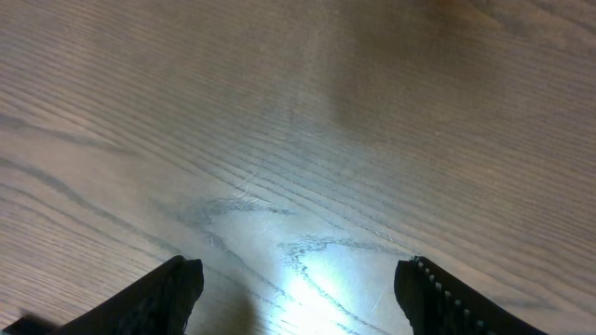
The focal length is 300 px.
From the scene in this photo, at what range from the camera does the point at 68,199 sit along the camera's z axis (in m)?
0.281

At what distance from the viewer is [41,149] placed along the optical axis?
277 millimetres

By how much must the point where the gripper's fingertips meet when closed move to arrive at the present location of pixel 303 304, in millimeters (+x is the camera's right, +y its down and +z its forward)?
(4, 86, 170)

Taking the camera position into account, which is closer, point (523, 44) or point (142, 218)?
point (523, 44)

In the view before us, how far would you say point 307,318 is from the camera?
267mm

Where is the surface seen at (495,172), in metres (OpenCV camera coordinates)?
(0.149, 0.003, 0.229)

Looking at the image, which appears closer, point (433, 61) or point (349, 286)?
point (433, 61)

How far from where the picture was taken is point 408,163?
23.7 centimetres

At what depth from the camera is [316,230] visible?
0.835 feet

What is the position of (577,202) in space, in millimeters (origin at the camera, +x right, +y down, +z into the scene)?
(209, 26, 225)

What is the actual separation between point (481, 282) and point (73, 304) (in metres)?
0.379

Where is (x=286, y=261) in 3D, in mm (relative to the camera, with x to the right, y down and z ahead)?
(-12, 81, 262)

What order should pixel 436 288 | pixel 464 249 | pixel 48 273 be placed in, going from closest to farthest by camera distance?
pixel 436 288 < pixel 464 249 < pixel 48 273

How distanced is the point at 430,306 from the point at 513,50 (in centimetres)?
21.7

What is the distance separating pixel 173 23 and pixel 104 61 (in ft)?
0.232

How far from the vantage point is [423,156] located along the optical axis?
0.234 meters

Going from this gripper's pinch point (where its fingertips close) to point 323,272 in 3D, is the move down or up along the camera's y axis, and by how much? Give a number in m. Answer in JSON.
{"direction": "down", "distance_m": 0.055}

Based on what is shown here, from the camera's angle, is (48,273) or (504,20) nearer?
(504,20)

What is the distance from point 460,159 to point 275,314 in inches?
8.03

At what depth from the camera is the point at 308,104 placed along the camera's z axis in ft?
0.787

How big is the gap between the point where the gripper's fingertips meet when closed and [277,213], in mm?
162

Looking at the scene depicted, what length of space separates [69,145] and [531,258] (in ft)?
1.324

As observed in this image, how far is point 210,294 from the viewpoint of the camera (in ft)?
0.905

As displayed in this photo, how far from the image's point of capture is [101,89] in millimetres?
260

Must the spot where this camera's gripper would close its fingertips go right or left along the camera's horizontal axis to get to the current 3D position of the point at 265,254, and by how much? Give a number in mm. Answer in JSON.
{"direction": "left", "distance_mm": 29}

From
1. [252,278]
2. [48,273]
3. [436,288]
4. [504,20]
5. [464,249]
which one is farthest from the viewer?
[48,273]

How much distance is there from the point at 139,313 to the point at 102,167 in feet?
0.822
